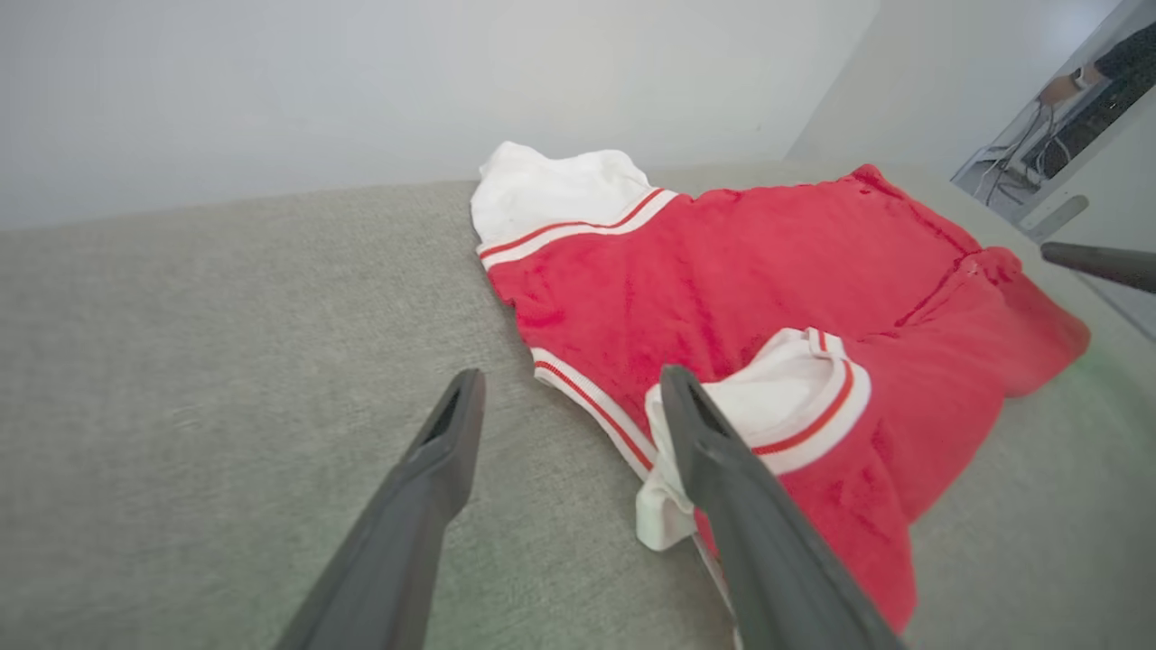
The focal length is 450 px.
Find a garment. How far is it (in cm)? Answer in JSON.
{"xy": [741, 270], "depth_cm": 30.7}
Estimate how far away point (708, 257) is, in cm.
30.7
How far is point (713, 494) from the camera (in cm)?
7.5
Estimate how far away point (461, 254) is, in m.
0.28
